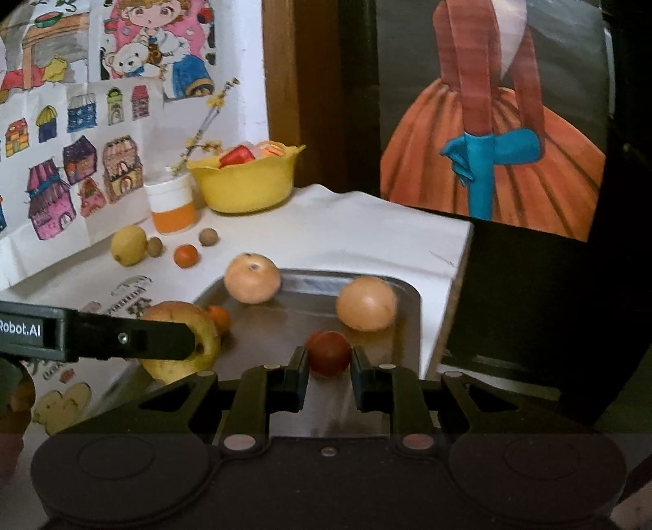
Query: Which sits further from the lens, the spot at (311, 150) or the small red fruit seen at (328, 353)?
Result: Farther: the spot at (311, 150)
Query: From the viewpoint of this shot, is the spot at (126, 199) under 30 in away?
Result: yes
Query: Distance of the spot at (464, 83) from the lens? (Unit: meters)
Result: 0.553 m.
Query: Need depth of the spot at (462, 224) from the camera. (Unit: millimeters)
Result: 448 mm from the camera.
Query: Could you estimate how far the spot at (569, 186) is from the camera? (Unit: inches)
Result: Around 21.7 in.
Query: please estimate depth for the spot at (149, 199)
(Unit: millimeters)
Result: It's 431 mm away.
